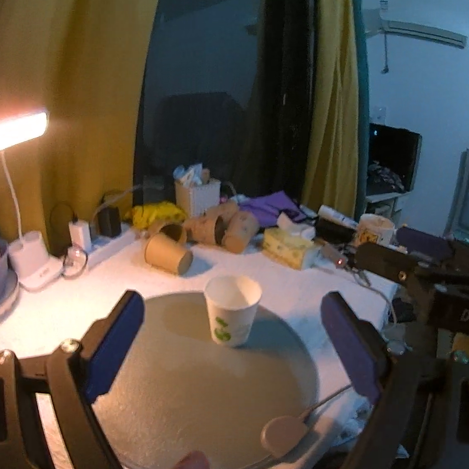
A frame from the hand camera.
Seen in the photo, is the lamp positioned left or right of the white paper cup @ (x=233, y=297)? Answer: left
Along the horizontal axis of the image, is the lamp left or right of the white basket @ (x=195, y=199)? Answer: left
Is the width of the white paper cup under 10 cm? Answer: yep
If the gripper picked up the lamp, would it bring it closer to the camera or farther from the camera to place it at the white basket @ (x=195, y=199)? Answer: farther
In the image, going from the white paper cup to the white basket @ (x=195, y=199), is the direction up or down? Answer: up
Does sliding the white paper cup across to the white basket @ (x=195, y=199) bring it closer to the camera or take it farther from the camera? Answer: farther
